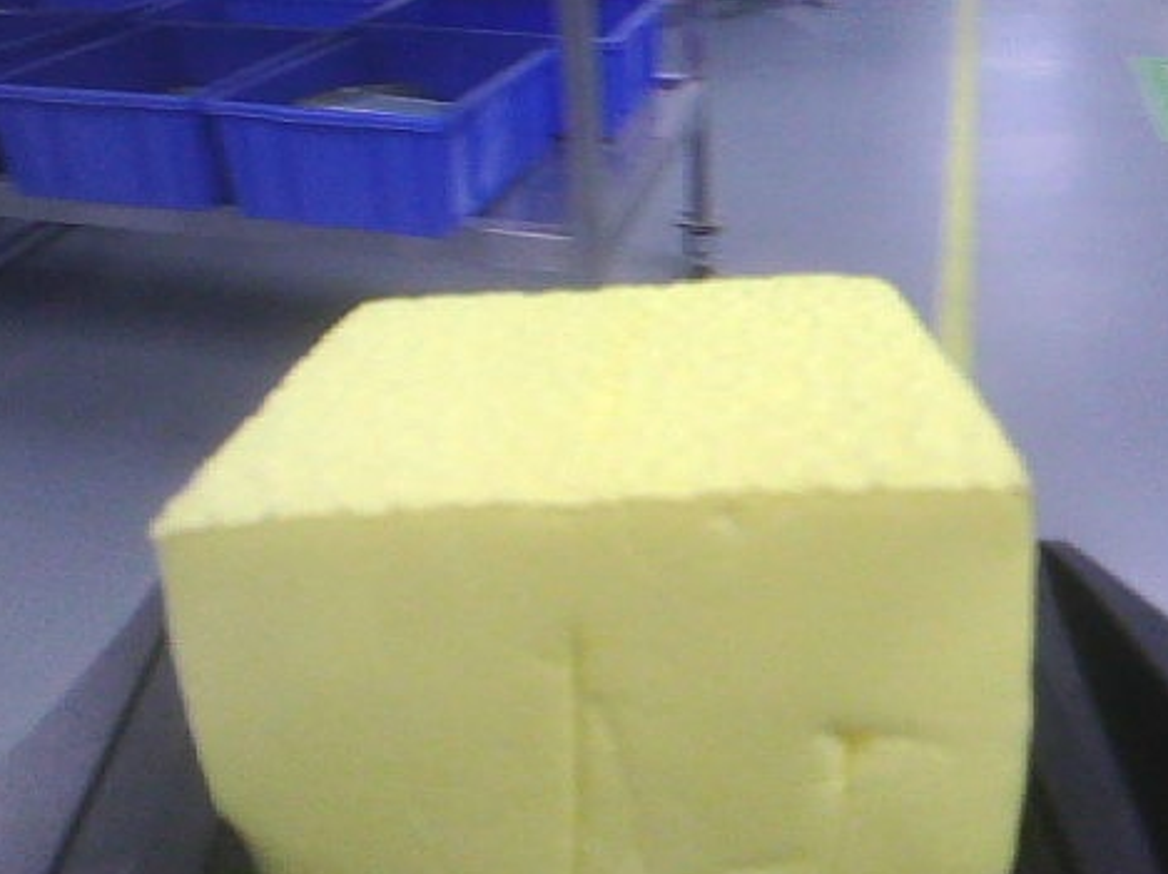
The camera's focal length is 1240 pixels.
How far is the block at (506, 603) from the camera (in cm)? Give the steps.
Physical size ≈ 5.5 cm
Edge pixels: (168, 603), (1034, 603)
Size in the image = 1034 - 168 = 866 px
Distance = focal length × physical size / size in the image = 1240 × 5.5 / 866 = 7.9 cm
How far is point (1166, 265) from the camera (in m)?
2.312
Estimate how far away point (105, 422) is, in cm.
202.3
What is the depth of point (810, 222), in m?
2.565
